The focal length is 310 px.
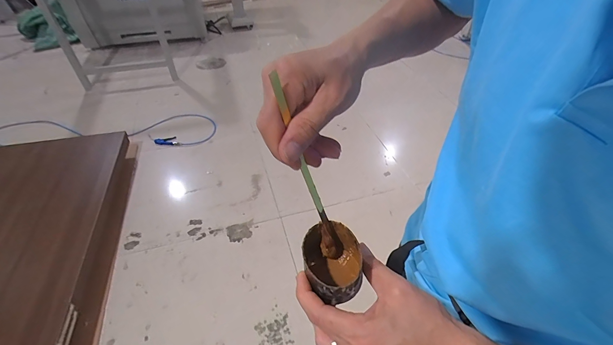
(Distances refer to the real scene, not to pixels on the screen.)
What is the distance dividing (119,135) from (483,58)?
2.101 meters

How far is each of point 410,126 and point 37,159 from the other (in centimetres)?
214.4

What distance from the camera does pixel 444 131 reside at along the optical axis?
2226mm

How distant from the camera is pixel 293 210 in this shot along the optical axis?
172.8cm

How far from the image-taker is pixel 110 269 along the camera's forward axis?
1.434 meters

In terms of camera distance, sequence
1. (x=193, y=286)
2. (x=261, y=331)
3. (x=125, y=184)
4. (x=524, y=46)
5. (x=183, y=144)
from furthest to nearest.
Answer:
(x=183, y=144)
(x=125, y=184)
(x=193, y=286)
(x=261, y=331)
(x=524, y=46)

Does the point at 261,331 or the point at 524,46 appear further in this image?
the point at 261,331

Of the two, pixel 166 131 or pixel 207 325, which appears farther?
pixel 166 131

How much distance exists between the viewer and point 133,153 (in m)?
2.030

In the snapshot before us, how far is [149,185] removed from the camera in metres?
1.820

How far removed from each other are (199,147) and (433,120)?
167.2cm

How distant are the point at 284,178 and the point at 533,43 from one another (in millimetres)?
1775

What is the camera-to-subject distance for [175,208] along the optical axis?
1.733m

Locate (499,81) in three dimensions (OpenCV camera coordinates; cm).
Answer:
(14.9, -7.0, 23.6)

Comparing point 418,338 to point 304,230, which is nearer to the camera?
point 418,338

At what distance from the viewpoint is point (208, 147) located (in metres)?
2.150

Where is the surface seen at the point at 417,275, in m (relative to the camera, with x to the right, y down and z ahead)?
(0.159, 0.146, 0.436)

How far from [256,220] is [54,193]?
3.296 ft

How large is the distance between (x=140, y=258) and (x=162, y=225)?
20.5cm

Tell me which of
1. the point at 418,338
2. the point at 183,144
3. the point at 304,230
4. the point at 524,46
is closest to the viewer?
the point at 524,46

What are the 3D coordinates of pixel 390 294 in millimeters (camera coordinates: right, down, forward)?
(76, 111, 278)

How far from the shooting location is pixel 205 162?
201.2 centimetres

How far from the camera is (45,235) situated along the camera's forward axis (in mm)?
1439
